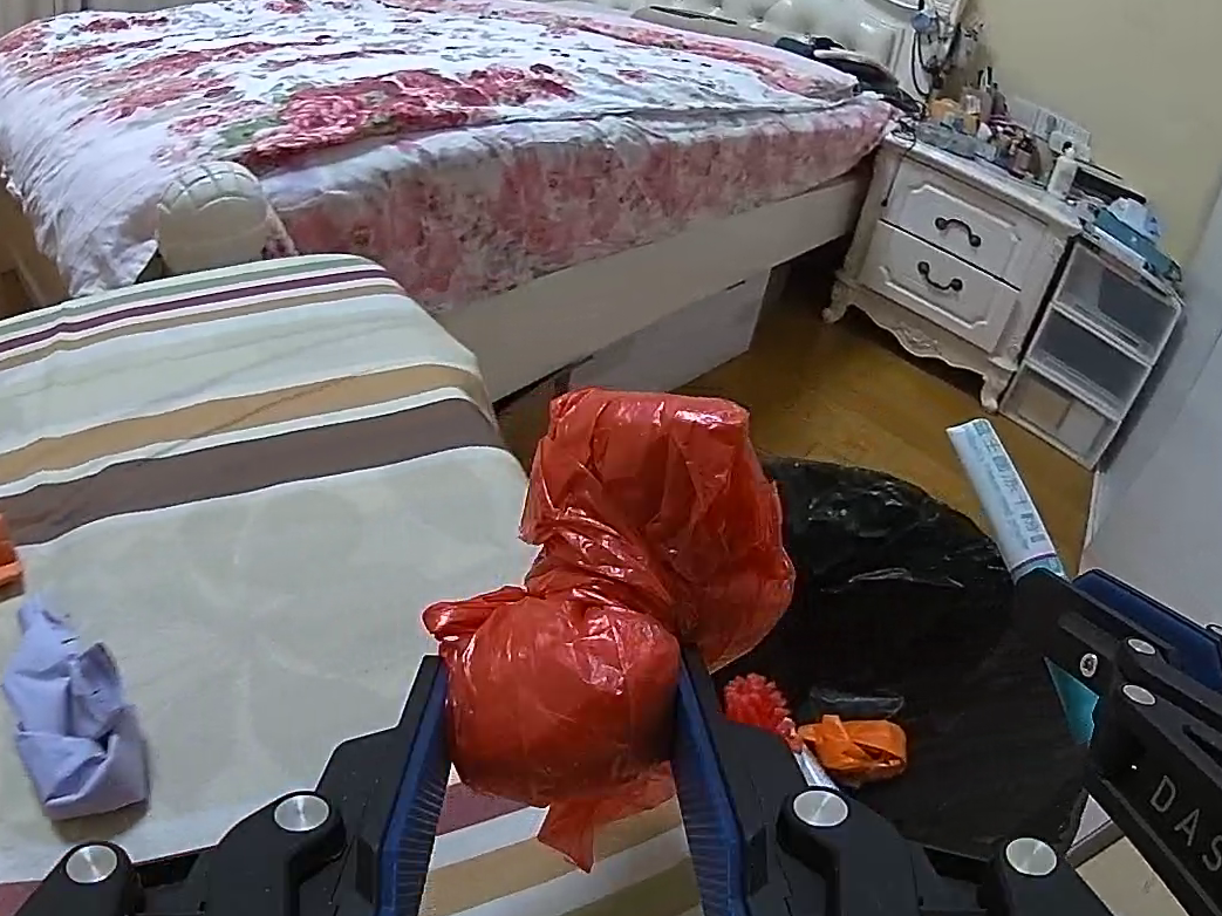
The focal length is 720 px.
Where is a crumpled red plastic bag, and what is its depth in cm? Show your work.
Position in the image: (630, 578)
Endpoints: (486, 792), (735, 404)
Apparent size = √((735 − 486)² + (792 − 404)²) = 461 px
Real size ≈ 7.5 cm
Depth = focal length × real size / apparent size = 720 × 7.5 / 461 = 11.7 cm
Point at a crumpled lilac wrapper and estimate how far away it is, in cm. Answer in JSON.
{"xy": [79, 711], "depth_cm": 14.7}
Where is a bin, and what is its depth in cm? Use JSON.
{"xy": [913, 555], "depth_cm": 39.1}
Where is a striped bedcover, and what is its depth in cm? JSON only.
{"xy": [173, 460], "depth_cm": 24.1}
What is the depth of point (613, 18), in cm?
165.3
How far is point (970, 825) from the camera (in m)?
0.293
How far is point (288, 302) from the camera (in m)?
0.339
